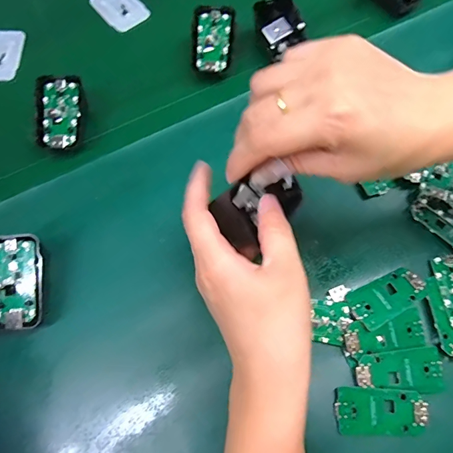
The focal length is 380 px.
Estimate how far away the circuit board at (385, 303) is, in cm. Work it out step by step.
Edges: (353, 317), (424, 282)
Actual size ≈ 6.1 cm
Size in the image = √((424 − 353)² + (317 − 282)²) = 79 px
Depth = focal length × actual size / size in the image = 380 × 6.1 / 79 = 29.3 cm
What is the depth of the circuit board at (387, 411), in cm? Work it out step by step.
Edges: (334, 411), (429, 411)
Actual size ≈ 6.8 cm
Size in the image = 429 − 334 = 95 px
Depth = focal length × actual size / size in the image = 380 × 6.8 / 95 = 27.2 cm
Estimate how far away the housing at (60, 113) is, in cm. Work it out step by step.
Edges: (60, 77), (60, 150)
Actual size ≈ 6.9 cm
Size in the image = 150 − 77 = 73 px
Depth = focal length × actual size / size in the image = 380 × 6.9 / 73 = 35.9 cm
